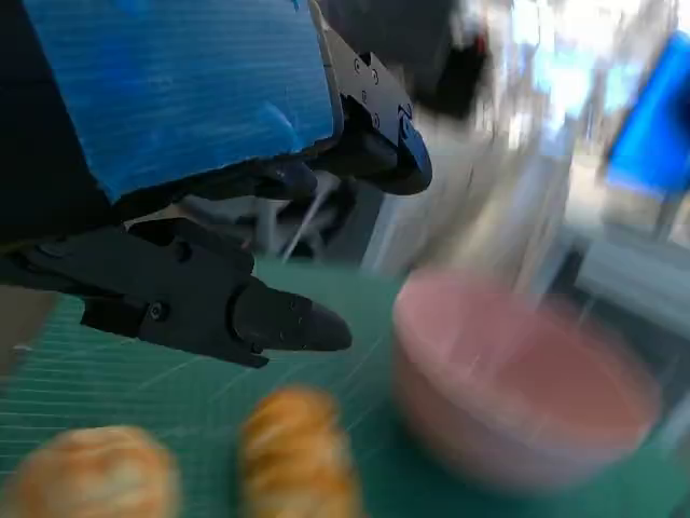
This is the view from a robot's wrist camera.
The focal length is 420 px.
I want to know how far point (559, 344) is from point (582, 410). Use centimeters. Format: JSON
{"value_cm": 6.1}
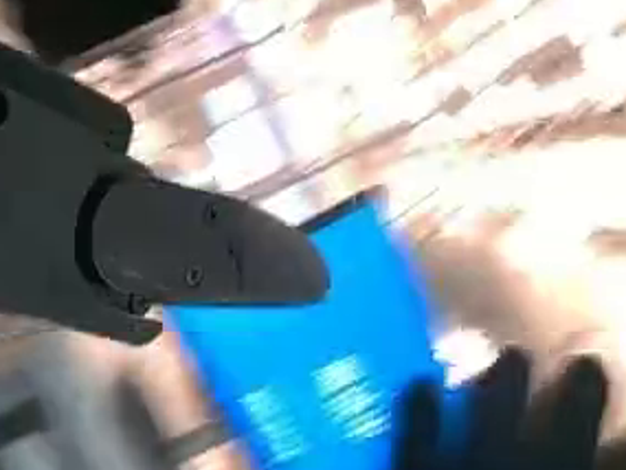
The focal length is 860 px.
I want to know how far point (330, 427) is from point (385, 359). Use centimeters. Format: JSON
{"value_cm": 11.9}
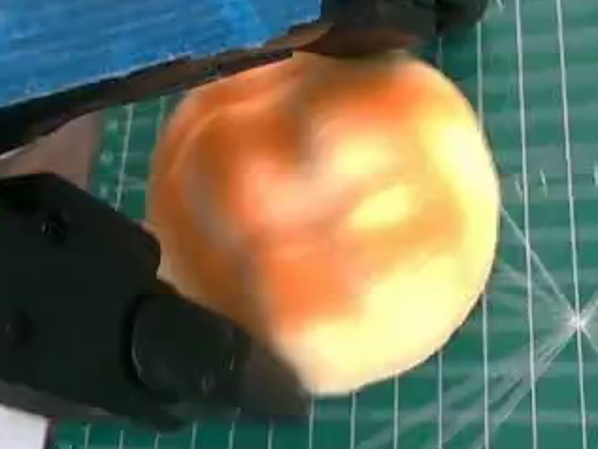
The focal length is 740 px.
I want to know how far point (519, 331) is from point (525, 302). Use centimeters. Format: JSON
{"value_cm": 0.6}
